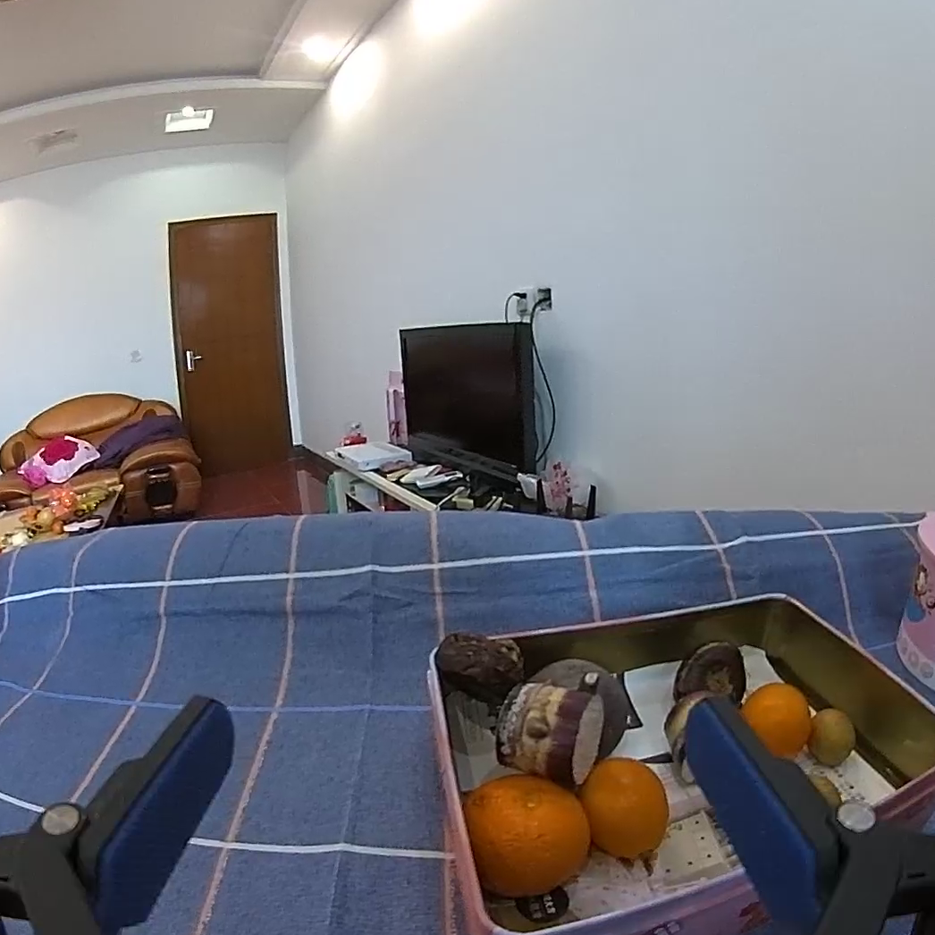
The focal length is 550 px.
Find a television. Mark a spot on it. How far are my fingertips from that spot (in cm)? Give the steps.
Where the fingertips would meet: at (455, 687), depth ≈ 13.1 cm
Television: at (469, 387), depth ≈ 173.4 cm
Forward = object depth - fingertip depth = 173.4 - 13.1 = 160.3 cm
Right of the fingertips ≈ 4.4 cm
Down from the fingertips ≈ -54.9 cm
Total distance = sqrt(forward^2 + right^2 + down^2) = sqrt(160.3^2 + 4.4^2 + (-54.9)^2) = 169.5 cm
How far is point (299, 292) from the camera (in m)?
3.679
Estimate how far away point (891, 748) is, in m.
0.181
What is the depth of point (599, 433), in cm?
148.4
